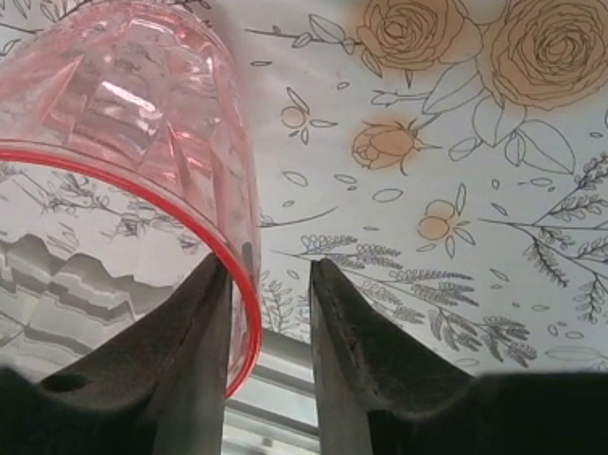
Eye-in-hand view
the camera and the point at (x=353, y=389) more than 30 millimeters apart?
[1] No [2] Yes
2
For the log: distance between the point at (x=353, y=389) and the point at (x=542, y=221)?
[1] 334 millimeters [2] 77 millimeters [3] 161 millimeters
3
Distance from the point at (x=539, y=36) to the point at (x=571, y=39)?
9 millimeters
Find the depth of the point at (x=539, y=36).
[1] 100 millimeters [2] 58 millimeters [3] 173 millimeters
3
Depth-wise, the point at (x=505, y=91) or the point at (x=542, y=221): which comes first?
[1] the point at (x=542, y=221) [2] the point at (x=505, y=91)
2
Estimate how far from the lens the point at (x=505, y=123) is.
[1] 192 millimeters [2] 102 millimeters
1
